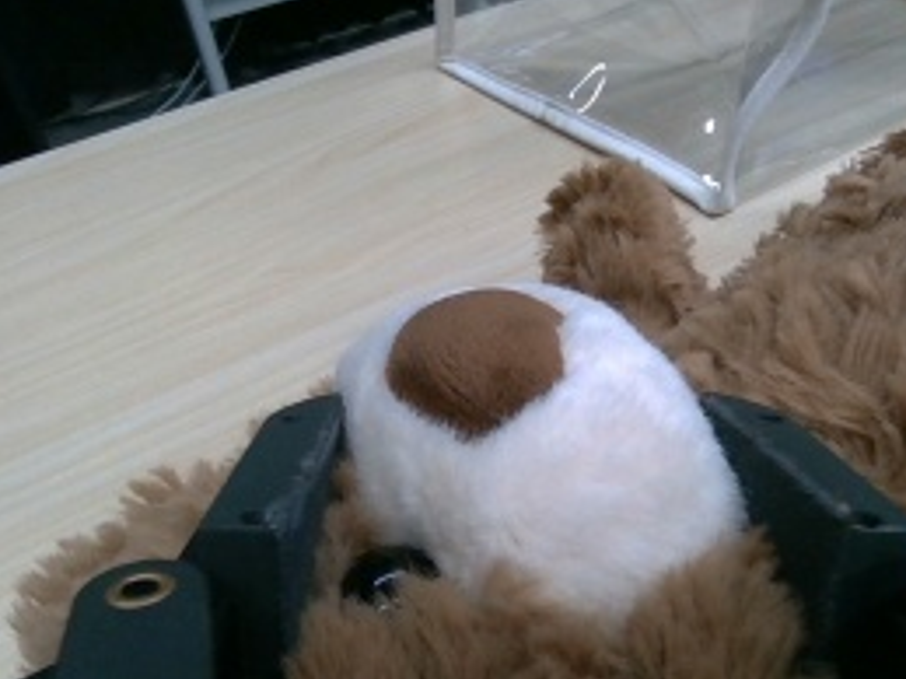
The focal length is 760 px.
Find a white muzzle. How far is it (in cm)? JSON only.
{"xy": [536, 446], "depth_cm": 8.6}
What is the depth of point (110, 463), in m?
0.235
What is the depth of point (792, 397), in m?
0.126
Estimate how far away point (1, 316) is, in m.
0.296
